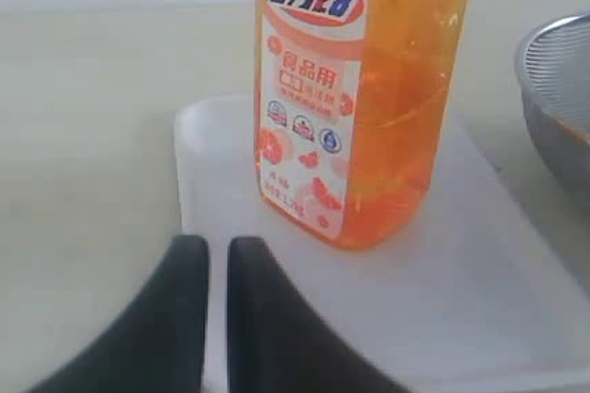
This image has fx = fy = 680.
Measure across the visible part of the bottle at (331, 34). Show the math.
Actual span: about 9.7 cm
Opposite edges: (256, 32), (457, 40)
Span in pixels = sqrt((457 - 256)^2 + (40 - 32)^2) = 201 px
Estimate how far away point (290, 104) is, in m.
0.353
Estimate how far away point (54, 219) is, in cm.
41.2
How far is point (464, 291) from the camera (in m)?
0.356
